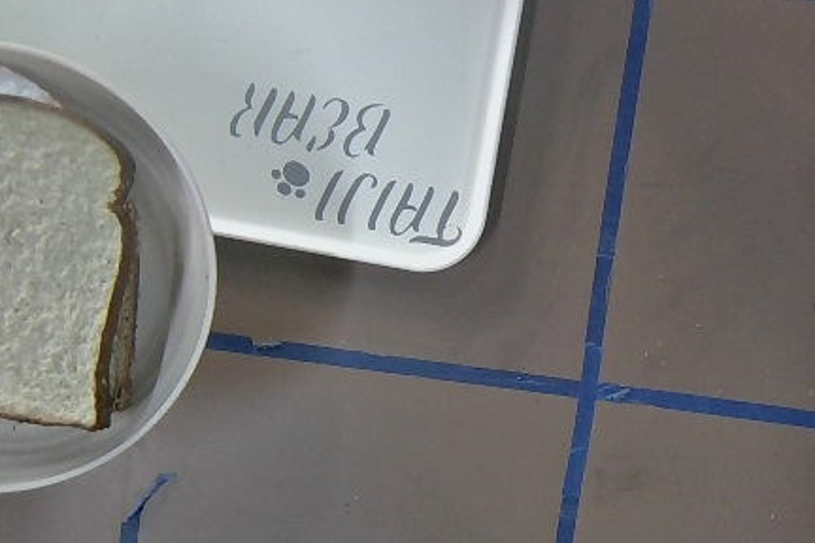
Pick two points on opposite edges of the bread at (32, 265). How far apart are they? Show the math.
Physical size: about 12.7 cm
Edges: (32, 100), (32, 421)
Size in pixels = 421 - 100 = 321 px
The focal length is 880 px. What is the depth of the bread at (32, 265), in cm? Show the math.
Depth = focal length * physical size / size in pixels = 880 * 12.7 / 321 = 34.8 cm
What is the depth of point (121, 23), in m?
0.468
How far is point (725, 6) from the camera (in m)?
0.483
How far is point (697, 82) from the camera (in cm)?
48.6
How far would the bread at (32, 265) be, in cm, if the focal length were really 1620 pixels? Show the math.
Depth = focal length * physical size / size in pixels = 1620 * 12.7 / 321 = 64.1 cm
